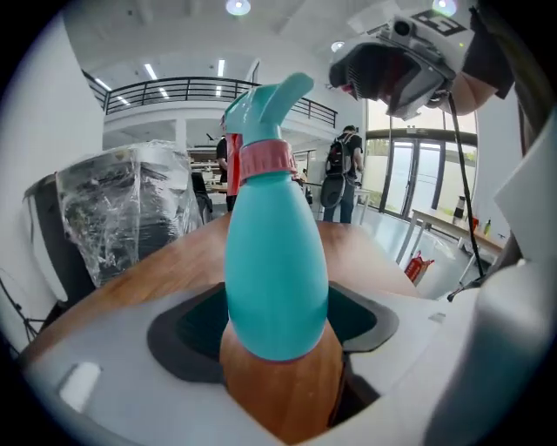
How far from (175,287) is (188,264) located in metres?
0.065

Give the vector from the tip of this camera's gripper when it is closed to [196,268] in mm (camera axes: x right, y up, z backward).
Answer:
(-167, -43, -114)

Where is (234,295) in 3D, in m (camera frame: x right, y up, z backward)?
(-0.023, -0.040, -0.061)

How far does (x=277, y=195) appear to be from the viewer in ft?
0.200

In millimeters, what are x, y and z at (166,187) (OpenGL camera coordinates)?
(-398, 114, -382)

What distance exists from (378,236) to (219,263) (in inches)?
102.84

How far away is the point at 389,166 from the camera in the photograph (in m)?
3.085

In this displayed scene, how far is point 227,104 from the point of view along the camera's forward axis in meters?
2.602

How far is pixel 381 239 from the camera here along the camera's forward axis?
74.56 inches

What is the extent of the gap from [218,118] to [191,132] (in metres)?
1.260

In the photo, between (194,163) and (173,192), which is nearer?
(173,192)

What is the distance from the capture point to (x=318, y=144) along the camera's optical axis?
4.734 metres

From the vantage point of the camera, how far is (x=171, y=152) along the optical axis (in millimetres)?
389

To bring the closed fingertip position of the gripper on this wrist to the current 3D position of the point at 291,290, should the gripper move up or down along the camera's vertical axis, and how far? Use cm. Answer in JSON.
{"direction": "up", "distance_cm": 2.1}

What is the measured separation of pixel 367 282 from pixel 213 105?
4.146m

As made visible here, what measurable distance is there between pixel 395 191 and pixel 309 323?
4.684 m

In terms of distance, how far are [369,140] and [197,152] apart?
18.139ft

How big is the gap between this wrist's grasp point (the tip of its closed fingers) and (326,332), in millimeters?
112

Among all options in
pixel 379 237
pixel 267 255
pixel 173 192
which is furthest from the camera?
pixel 379 237

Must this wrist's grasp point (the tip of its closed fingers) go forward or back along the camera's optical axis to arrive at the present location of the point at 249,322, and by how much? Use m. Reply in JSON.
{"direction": "back", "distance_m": 0.052}

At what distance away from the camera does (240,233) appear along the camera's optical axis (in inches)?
2.46

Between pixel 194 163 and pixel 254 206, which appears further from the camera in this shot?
pixel 194 163

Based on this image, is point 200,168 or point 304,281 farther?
point 200,168

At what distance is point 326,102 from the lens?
12.307 feet

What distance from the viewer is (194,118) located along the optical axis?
2444 millimetres

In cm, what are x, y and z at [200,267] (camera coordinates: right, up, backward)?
(-15.2, -9.5, -22.8)

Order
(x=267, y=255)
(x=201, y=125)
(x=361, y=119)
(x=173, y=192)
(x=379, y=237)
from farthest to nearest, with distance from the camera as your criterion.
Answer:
(x=361, y=119) → (x=201, y=125) → (x=379, y=237) → (x=173, y=192) → (x=267, y=255)
